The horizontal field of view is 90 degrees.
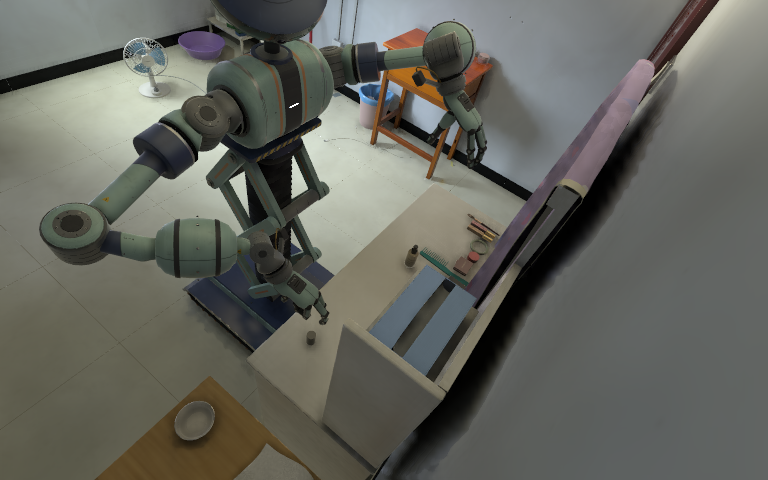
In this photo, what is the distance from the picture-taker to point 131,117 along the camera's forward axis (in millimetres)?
2619

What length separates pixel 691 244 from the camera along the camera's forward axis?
0.803ft

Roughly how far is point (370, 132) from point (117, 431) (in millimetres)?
2386

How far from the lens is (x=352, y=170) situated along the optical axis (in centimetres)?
269.5

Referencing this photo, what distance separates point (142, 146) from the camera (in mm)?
793

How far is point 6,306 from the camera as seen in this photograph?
1701 millimetres

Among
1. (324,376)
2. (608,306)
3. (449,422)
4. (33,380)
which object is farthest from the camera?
(33,380)

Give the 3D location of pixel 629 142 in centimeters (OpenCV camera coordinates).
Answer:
(53.4, -21.2, 83.7)

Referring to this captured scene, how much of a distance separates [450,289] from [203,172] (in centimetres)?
217.4

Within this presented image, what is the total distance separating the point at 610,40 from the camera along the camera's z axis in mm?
2015

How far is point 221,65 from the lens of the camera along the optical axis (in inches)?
35.16

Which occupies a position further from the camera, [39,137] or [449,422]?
[39,137]

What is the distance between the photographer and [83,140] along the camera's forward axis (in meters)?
2.406

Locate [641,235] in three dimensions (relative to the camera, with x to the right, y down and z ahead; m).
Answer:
(0.234, -0.004, 0.350)

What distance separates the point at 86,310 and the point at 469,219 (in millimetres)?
1754

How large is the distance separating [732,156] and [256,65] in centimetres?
90.7

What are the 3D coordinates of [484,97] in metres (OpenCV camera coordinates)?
(0.675, -0.956, 2.585)

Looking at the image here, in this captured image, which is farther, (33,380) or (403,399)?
(33,380)

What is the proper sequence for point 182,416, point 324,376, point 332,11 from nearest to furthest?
point 182,416
point 324,376
point 332,11

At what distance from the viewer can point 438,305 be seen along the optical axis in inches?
27.65

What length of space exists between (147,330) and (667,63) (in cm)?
216.0

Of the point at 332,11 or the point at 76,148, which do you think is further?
the point at 332,11

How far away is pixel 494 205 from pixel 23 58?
10.816ft
